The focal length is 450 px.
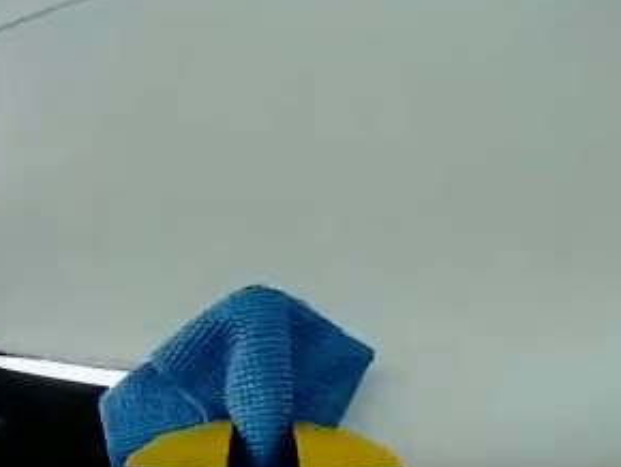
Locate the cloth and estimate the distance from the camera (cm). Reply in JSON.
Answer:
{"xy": [249, 369], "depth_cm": 10.2}

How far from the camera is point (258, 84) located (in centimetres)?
24.4

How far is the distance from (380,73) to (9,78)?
0.29m

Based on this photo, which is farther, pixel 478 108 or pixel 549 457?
pixel 478 108

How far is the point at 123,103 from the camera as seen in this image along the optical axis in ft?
0.83

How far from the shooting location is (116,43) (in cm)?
28.7

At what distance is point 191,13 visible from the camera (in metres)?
0.29

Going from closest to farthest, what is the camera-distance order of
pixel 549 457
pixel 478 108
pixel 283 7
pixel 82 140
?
pixel 549 457 → pixel 478 108 → pixel 82 140 → pixel 283 7

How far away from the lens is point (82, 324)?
187 millimetres

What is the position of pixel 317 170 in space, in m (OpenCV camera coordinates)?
(0.004, -0.030, 0.211)

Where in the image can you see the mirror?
(3, 463)

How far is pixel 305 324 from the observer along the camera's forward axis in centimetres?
11.6

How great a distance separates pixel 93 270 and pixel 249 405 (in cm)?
13.7

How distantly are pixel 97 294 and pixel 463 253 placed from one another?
0.545 feet

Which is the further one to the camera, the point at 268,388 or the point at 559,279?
the point at 559,279

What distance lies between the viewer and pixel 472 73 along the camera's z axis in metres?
0.23

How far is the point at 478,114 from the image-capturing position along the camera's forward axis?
216 mm

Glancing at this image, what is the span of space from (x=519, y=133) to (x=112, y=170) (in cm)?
21.7

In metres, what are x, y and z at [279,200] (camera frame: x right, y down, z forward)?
(-0.014, -0.015, 0.206)
